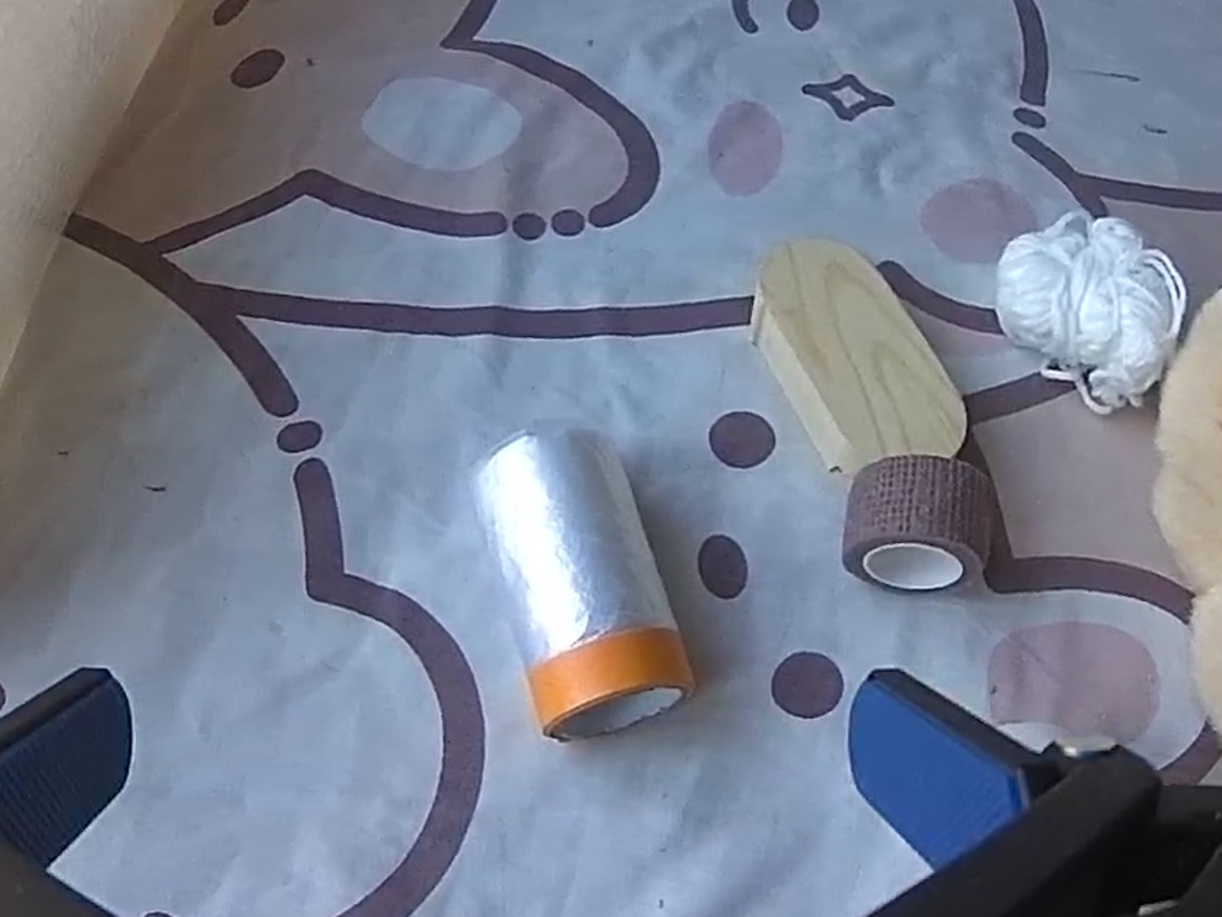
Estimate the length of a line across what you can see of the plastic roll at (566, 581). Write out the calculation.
Actual size ≈ 3.9 cm
Edges: (514, 599), (651, 553)
Size in the image = √((651 - 514)² + (599 - 553)²) = 145 px
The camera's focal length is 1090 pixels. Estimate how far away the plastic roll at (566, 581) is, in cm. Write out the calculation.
Depth = focal length × actual size / size in the image = 1090 × 3.9 / 145 = 29.3 cm
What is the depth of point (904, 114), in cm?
40.8
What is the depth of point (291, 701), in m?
0.31
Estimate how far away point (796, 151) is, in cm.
40.1
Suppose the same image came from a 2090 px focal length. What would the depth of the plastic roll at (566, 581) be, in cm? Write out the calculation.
Depth = focal length × actual size / size in the image = 2090 × 3.9 / 145 = 56.2 cm
